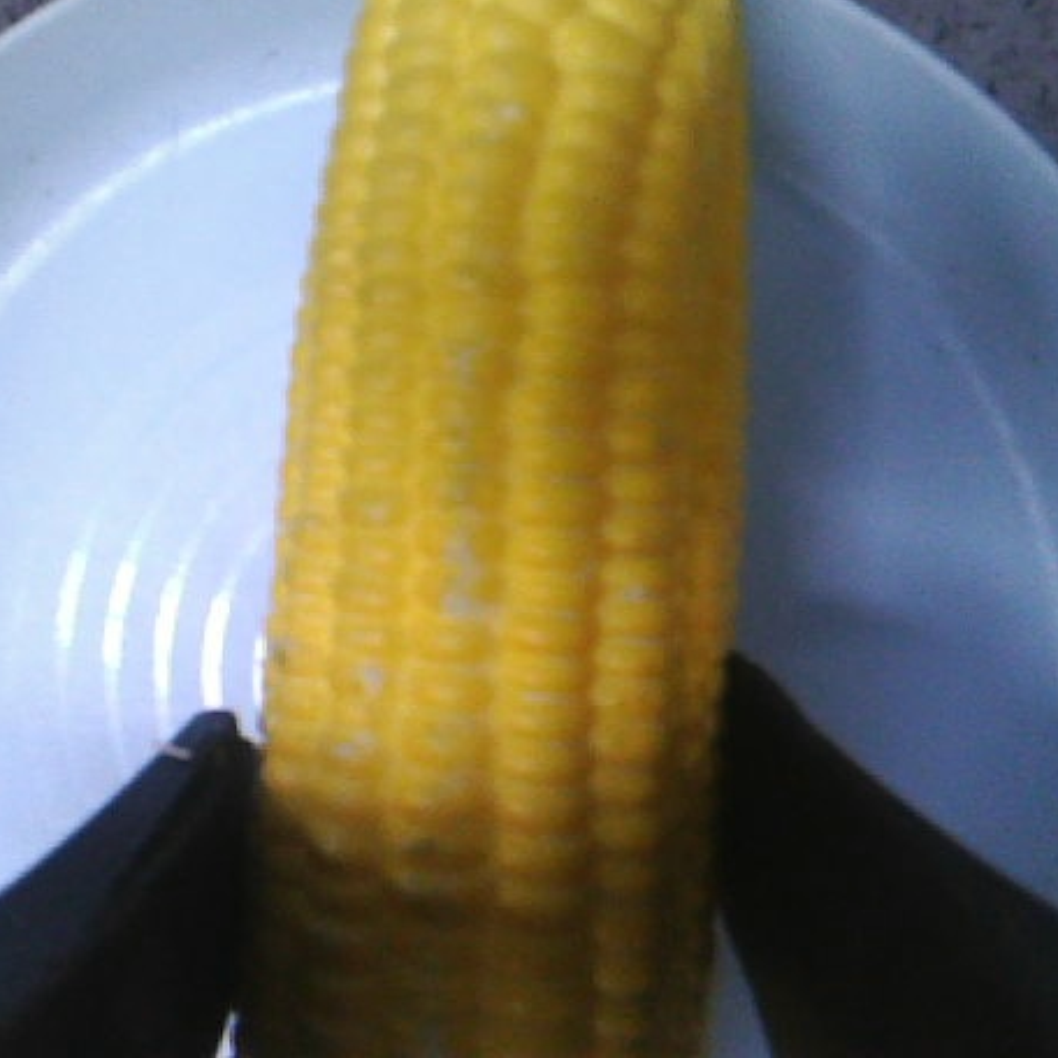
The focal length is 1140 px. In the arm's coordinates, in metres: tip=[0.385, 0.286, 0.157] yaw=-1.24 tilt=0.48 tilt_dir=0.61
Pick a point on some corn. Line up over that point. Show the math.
Corn: pixel (513, 483)
Where the gripper would land: (497, 787)
Error right in the picture ≈ 0.006 m
Error up in the picture ≈ 0.029 m
Picture right, in the arm's axes = (cos(yaw), sin(yaw)) = (cos(-1.24), sin(-1.24)) = (0.325, -0.946)
Picture up, in the arm's axes = (-sin(yaw), cos(yaw)) = (0.946, 0.325)
Move = error right × picture right + error up × picture up = 0.006 × (0.325, -0.946) + 0.029 × (0.946, 0.325) = (0.029, 0.004) m
New position = tip + move = (0.385, 0.286) + (0.029, 0.004) = (0.414, 0.290) m
Distance to move = √(0.029² + 0.004²) = 0.029 m
Lined up already (within 0.02 m)? 0.029 ≥ 0.02, so no
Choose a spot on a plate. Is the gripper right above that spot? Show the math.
Plate: pixel (8, 379)
Where the gripper would land: (497, 787)
Error right in the picture ≈ -0.068 m
Error up in the picture ≈ 0.050 m
Picture right, in the arm's axes = (cos(yaw), sin(yaw)) = (cos(-1.24), sin(-1.24)) = (0.325, -0.946)
Picture up, in the arm's axes = (-sin(yaw), cos(yaw)) = (0.946, 0.325)
Move = error right × picture right + error up × picture up = -0.068 × (0.325, -0.946) + 0.050 × (0.946, 0.325) = (0.025, 0.081) m
New position = tip + move = (0.385, 0.286) + (0.025, 0.081) = (0.410, 0.367) m
Distance to move = √(0.025² + 0.081²) = 0.085 m
Lined up (within 0.02 m)? 0.085 ≥ 0.02, so no
